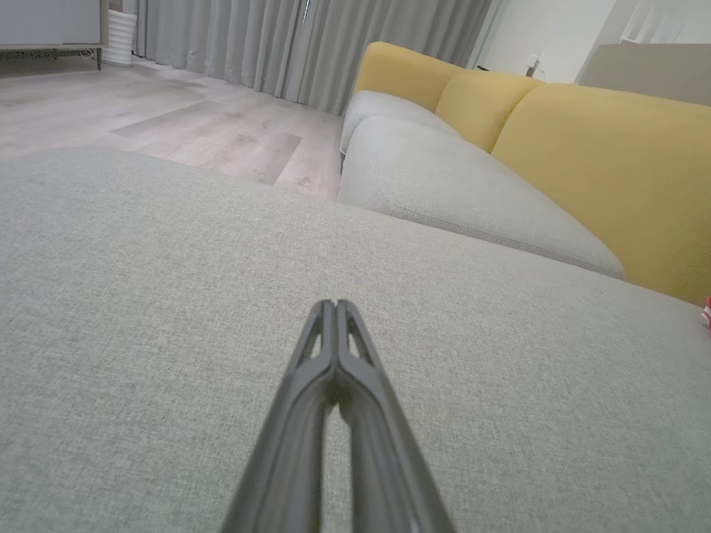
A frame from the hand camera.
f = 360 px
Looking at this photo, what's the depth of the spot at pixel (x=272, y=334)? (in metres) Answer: The depth is 0.213 m.
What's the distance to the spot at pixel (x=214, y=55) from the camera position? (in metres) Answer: About 3.263 m.
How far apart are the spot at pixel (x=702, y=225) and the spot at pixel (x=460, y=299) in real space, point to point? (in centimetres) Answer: I'd say 67.1 cm.
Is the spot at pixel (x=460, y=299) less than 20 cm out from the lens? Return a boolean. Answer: false
